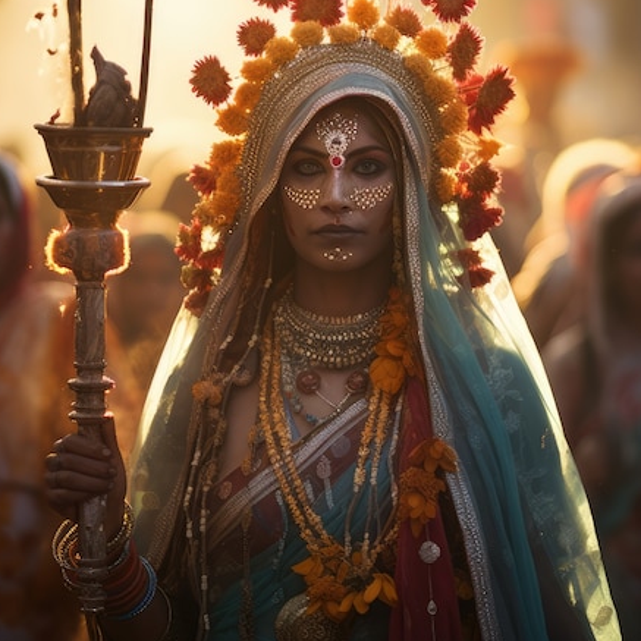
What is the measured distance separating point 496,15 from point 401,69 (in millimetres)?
22144

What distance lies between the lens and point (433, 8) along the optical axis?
4.40 meters

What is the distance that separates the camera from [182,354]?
4.43 m

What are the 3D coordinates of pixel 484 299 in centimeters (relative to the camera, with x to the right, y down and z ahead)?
(39, -5, 440)

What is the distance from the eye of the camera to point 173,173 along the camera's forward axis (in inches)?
366

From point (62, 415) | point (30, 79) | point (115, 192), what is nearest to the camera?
point (115, 192)

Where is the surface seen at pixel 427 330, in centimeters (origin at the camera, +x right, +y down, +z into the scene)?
(24, 2, 420)

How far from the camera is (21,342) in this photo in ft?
21.9

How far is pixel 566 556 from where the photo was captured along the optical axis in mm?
4209

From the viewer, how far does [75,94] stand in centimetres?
379

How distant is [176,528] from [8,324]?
8.60 ft

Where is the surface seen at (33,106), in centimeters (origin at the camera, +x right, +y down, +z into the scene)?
(-151, -112, 969)

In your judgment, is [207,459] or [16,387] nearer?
[207,459]

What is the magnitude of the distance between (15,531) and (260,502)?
2471 mm

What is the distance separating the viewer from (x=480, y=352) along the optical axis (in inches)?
168

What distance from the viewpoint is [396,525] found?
412 cm

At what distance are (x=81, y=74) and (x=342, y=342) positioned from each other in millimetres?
924

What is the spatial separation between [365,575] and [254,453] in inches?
15.6

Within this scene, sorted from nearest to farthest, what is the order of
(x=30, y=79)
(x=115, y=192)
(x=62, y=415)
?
(x=115, y=192), (x=62, y=415), (x=30, y=79)

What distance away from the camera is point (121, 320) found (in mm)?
7497

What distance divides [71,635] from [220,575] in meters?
2.34

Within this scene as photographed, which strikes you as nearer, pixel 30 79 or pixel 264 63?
pixel 264 63

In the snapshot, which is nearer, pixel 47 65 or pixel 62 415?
pixel 47 65
